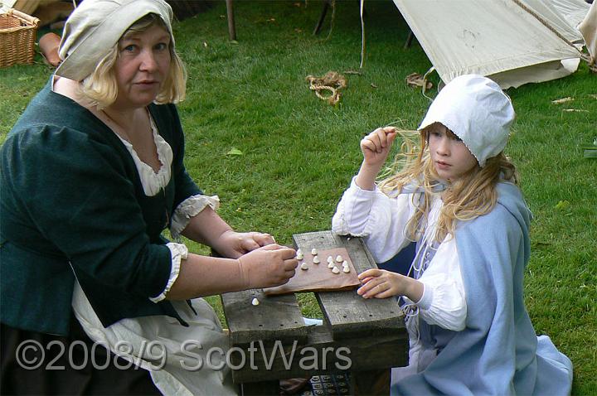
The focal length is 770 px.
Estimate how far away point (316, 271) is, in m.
2.434
